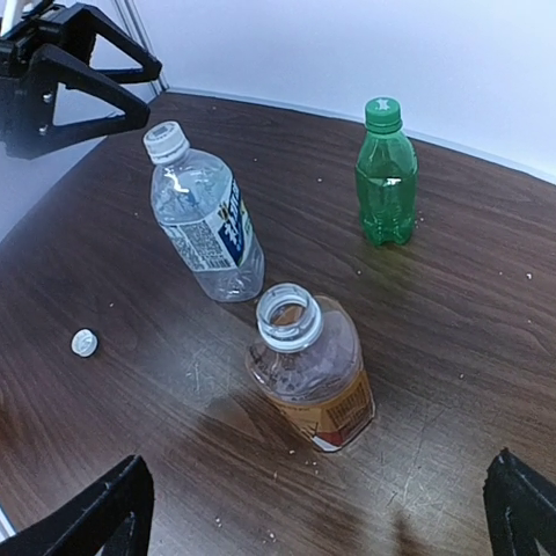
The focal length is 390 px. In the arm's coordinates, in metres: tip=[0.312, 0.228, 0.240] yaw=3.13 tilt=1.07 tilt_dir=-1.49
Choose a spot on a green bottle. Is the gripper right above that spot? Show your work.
Green bottle: at (386, 173)
Where the gripper would land: (366, 514)
Offset right in the image ≈ 0.043 m
Offset up in the image ≈ 0.261 m
Image right, in the arm's axes = (cos(yaw), sin(yaw)) = (cos(3.13), sin(3.13)) = (-1.000, 0.012)
Image up, in the arm's axes = (-sin(yaw), cos(yaw)) = (-0.012, -1.000)
Move = offset right × image right + offset up × image up = 0.043 × (-1.000, 0.012) + 0.261 × (-0.012, -1.000) = (-0.046, -0.260) m
New position = tip + move = (0.312, 0.228) + (-0.046, -0.260) = (0.266, -0.032) m
Length of the move = √((-0.046)² + (-0.260)²) = 0.264 m
Lined up (within 0.02 m)? 0.264 ≥ 0.02, so no
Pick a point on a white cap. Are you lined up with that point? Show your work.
White cap: at (165, 141)
Where the gripper would land: (366, 514)
Offset right in the image ≈ -0.115 m
Offset up in the image ≈ 0.223 m
Image right, in the arm's axes = (cos(yaw), sin(yaw)) = (cos(3.13), sin(3.13)) = (-1.000, 0.012)
Image up, in the arm's axes = (-sin(yaw), cos(yaw)) = (-0.012, -1.000)
Move = offset right × image right + offset up × image up = -0.115 × (-1.000, 0.012) + 0.223 × (-0.012, -1.000) = (0.112, -0.224) m
New position = tip + move = (0.312, 0.228) + (0.112, -0.224) = (0.424, 0.004) m
Length of the move = √(0.112² + (-0.224)²) = 0.250 m
Lined up (within 0.02 m)? 0.250 ≥ 0.02, so no
